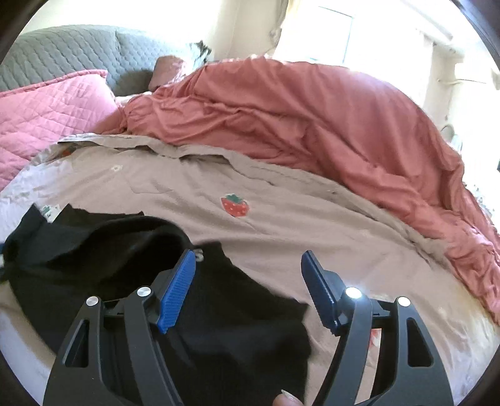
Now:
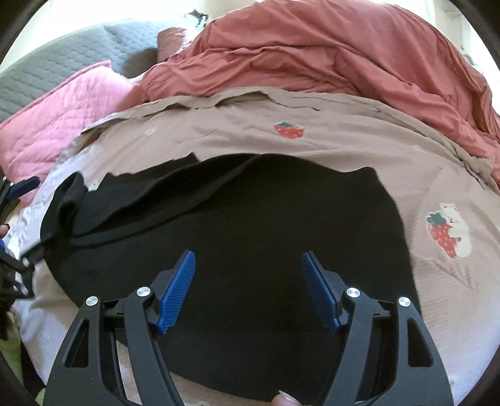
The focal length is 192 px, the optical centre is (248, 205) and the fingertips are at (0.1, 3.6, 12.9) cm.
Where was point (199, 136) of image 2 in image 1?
[154, 191]
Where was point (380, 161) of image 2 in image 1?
[318, 249]
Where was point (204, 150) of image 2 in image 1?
[155, 209]
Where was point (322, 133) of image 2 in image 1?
[266, 214]
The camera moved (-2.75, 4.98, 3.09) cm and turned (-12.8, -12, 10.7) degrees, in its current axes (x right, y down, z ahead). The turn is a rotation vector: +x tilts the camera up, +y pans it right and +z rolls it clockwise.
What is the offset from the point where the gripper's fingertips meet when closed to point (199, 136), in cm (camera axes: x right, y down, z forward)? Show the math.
In image 1: (154, 191)
Lens distortion: too large to triangulate
Depth by eye ≈ 32.5 cm
Right of the camera ≈ -8.9 cm
Down from the camera ≈ -12.6 cm
From the fingertips = (right, down, depth) − fingertips = (-8.9, -12.6, 32.5) − (0.1, 3.6, 12.9) = (-9.0, -16.2, 19.6) cm
Between the fingers? no
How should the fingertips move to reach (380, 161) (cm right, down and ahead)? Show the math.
In image 1: (318, 249)
Lens distortion: too large to triangulate
Depth by eye ≈ 23.5 cm
Right of the camera ≈ 20.0 cm
Down from the camera ≈ -6.7 cm
From the fingertips = (right, down, depth) − fingertips = (20.0, -6.7, 23.5) − (0.1, 3.6, 12.9) = (19.9, -10.3, 10.6) cm
Between the fingers? no
